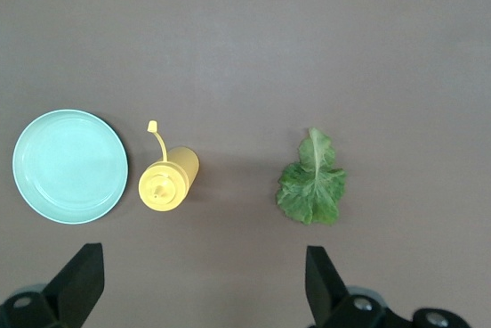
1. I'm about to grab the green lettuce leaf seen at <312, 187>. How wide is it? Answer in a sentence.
For the green lettuce leaf seen at <312, 187>, the width is 109 millimetres.
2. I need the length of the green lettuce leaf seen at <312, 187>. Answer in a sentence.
Based on the photo, the length of the green lettuce leaf seen at <312, 187> is estimated at 158 millimetres.
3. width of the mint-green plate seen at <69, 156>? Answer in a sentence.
The estimated width of the mint-green plate seen at <69, 156> is 198 millimetres.
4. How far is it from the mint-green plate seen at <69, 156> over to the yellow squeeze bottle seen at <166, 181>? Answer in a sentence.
Going straight from the mint-green plate seen at <69, 156> to the yellow squeeze bottle seen at <166, 181> covers 261 millimetres.
